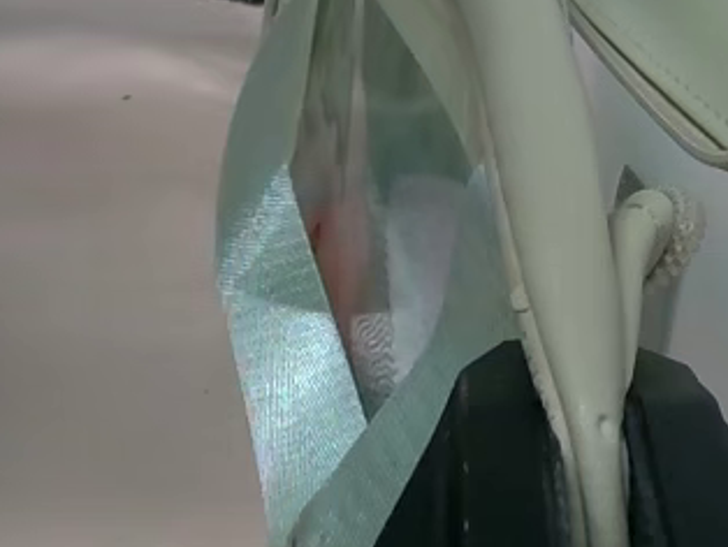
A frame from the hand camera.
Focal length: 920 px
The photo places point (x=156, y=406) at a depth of 27cm.
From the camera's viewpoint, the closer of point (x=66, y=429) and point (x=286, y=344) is point (x=286, y=344).
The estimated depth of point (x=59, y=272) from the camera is 30cm.
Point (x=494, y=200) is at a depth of 9cm.
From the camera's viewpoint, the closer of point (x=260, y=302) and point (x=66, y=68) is point (x=260, y=302).
